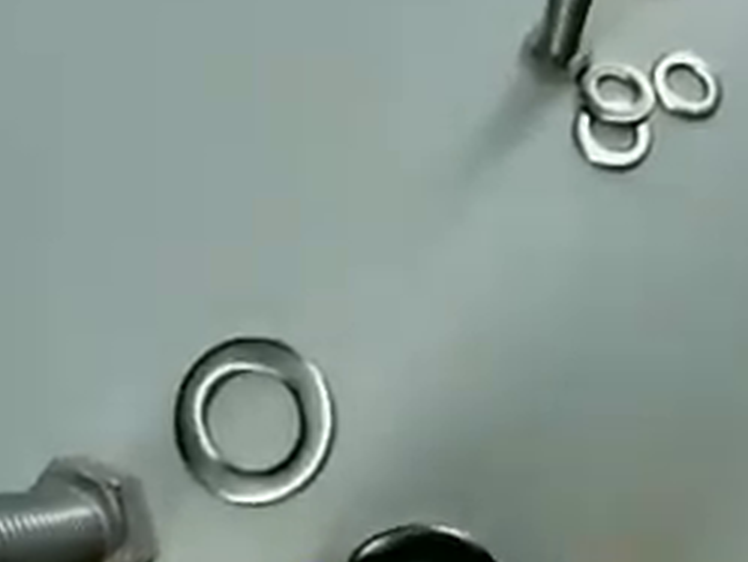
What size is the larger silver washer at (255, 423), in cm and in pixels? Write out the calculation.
Actual size ≈ 3.6 cm
Endpoints: (255, 338), (255, 503)
Size in pixels = 503 - 338 = 165 px
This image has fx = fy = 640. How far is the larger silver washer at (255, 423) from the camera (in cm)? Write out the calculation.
Depth = focal length * actual size / size in pixels = 640 * 3.6 / 165 = 14.0 cm
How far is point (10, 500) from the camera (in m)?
0.094
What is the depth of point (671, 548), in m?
0.127
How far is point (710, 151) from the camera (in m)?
0.146
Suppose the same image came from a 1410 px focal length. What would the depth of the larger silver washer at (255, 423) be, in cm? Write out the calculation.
Depth = focal length * actual size / size in pixels = 1410 * 3.6 / 165 = 30.8 cm
